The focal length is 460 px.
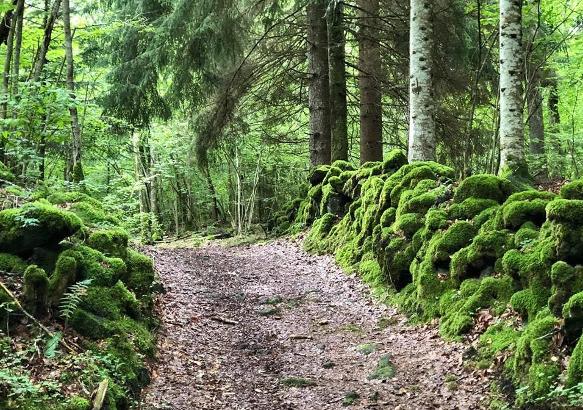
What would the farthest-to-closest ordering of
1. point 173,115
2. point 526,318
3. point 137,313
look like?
point 173,115 > point 137,313 > point 526,318

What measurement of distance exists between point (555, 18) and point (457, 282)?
8.07 meters

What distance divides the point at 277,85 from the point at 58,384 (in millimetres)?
11701

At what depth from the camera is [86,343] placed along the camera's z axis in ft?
14.3

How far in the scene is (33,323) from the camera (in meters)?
4.17

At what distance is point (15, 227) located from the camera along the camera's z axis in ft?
15.5

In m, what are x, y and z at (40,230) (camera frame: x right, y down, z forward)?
(-2.59, 0.26, 4.73)

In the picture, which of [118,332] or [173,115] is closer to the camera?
[118,332]

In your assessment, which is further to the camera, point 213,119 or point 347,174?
point 213,119

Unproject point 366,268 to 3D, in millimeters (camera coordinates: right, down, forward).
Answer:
(1334, 1118, 8116)

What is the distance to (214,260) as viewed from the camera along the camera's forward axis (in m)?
10.9

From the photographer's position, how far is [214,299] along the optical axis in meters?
7.76

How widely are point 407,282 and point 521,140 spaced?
105 inches

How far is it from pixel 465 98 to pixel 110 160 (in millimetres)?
11831

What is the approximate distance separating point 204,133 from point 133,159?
7.25 metres

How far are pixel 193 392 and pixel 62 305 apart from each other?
5.17ft

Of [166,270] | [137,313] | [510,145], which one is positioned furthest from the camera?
[166,270]

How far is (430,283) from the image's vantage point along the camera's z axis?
6104mm

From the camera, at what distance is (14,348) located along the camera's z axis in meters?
3.77

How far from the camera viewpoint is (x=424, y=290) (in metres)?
6.14

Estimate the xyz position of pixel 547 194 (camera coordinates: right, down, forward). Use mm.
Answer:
(3036, -119, 5433)

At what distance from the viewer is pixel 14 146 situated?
25.1ft

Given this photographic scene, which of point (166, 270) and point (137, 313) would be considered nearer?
point (137, 313)
